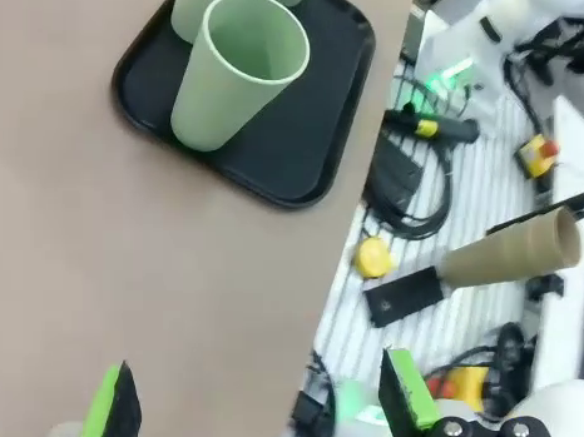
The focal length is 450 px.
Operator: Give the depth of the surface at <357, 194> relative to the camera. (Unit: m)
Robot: 0.532 m.
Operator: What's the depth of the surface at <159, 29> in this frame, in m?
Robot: 0.466 m.
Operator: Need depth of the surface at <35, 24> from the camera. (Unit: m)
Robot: 0.403 m.
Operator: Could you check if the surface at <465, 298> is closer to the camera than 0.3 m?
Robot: No.
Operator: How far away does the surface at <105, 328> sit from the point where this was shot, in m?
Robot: 0.371 m.
